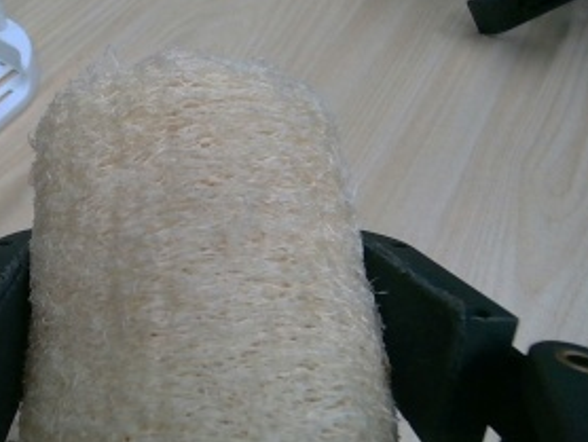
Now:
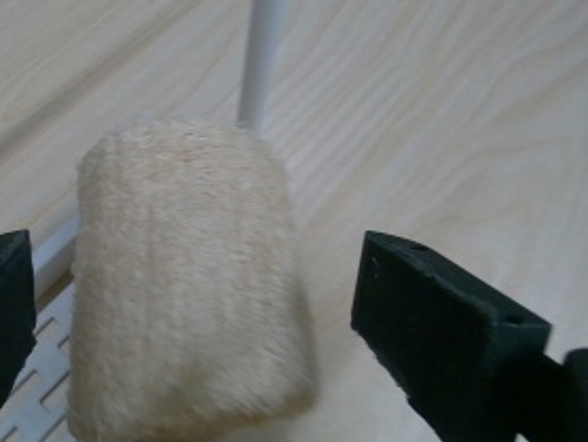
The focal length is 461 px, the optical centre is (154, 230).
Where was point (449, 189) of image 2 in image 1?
[168, 41]
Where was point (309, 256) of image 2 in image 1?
[56, 89]
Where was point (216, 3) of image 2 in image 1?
out of view
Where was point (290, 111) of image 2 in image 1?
[59, 0]
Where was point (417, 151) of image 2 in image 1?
[149, 19]
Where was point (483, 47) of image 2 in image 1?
out of view
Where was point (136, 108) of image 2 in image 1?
out of view
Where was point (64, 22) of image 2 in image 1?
out of view
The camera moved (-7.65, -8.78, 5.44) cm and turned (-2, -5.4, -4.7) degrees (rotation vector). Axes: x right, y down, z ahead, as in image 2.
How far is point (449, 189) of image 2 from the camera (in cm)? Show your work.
Same point in image 1: (168, 41)
Lens distortion: small
Corrected for the turn = (168, 41) rotated by (2, 5.4, 4.7) degrees = (229, 24)
Disparity in x = 229 − 449 = -220 px
Pixels from centre = 229 − 154 = 75 px
Depth = (focal length × move right − pixels from centre × move ahead) / disparity = (461 × (-7.65) − 75 × 5.44) / (-220) = (-3526.65 − 408) / (-220) = -3934.65 / (-220) = 17.9 cm
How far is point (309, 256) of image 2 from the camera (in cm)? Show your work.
Same point in image 1: (56, 89)
Lens distortion: small
Corrected for the turn = (56, 89) rotated by (2, 5.4, 4.7) degrees = (112, 68)
Disparity in x = 112 − 309 = -197 px
Pixels from centre = 112 − 154 = -42 px
Depth = (focal length × move right − pixels from centre × move ahead) / disparity = (461 × (-7.65) − (-42) × 5.44) / (-197) = (-3526.65 − (-228.48)) / (-197) = -3298.17 / (-197) = 16.7 cm
